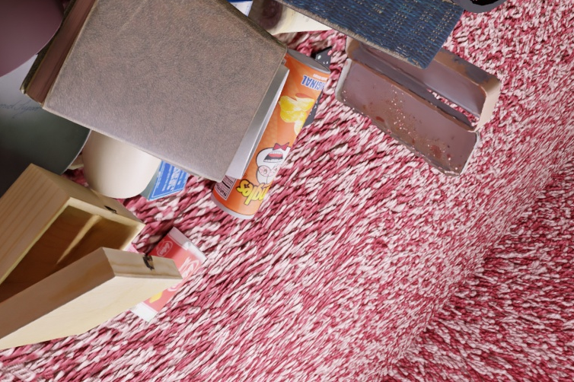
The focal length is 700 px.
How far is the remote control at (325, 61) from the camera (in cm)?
93.9
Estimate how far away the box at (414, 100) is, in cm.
90.8
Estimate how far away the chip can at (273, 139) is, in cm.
86.4
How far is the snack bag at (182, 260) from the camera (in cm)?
88.2
